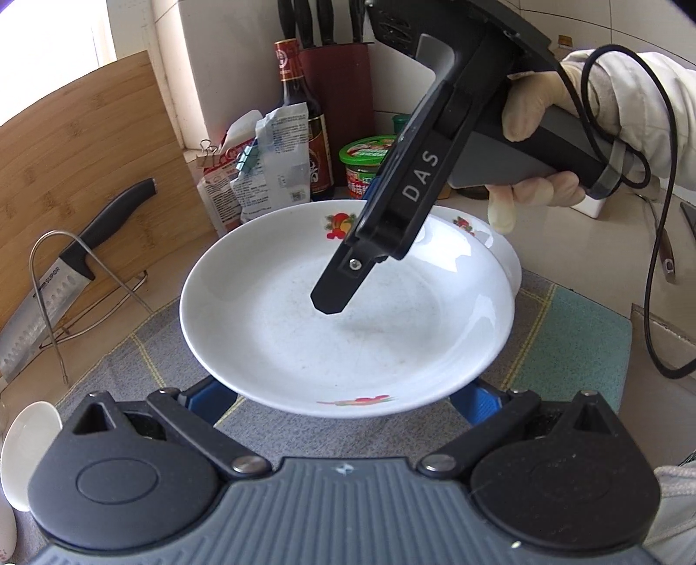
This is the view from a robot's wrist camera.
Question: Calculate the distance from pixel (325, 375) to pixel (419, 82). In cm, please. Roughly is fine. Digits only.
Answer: 45

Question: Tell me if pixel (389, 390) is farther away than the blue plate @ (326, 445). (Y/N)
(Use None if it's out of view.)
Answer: None

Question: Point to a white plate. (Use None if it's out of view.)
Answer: (346, 317)

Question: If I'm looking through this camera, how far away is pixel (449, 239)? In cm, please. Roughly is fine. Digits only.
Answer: 19

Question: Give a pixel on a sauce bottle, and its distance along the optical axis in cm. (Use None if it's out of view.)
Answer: (319, 151), 42 cm

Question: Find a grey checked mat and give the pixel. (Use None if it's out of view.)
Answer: (565, 348)

